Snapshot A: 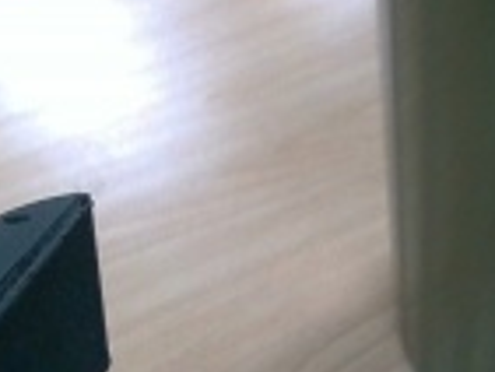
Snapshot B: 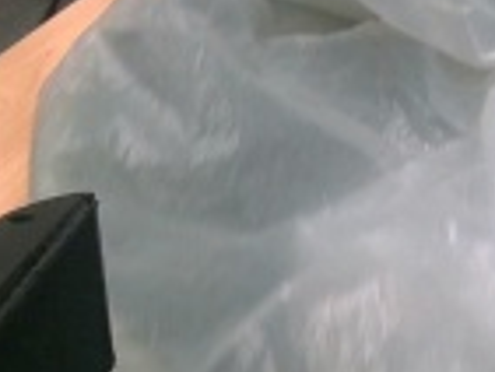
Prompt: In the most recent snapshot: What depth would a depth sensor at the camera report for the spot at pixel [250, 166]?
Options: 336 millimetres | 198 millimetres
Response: 198 millimetres

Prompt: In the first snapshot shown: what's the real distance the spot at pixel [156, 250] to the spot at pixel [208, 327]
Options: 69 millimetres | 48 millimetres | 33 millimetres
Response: 48 millimetres

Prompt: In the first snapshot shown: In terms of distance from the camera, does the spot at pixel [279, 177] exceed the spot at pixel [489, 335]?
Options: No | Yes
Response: Yes

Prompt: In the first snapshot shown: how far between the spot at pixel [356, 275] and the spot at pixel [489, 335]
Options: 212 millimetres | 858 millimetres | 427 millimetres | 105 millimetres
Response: 105 millimetres

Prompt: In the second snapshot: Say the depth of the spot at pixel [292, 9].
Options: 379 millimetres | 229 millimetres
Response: 229 millimetres

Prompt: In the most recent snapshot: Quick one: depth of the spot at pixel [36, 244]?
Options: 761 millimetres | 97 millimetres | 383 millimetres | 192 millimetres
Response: 97 millimetres

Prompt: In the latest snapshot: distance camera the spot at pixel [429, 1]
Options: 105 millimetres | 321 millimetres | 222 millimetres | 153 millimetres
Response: 222 millimetres

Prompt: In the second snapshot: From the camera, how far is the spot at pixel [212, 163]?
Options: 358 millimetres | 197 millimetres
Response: 197 millimetres

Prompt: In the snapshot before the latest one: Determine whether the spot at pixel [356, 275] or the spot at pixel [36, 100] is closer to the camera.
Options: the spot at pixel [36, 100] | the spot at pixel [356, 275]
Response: the spot at pixel [356, 275]

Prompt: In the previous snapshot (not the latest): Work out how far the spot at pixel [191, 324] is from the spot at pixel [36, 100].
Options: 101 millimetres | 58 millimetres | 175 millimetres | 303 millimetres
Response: 175 millimetres

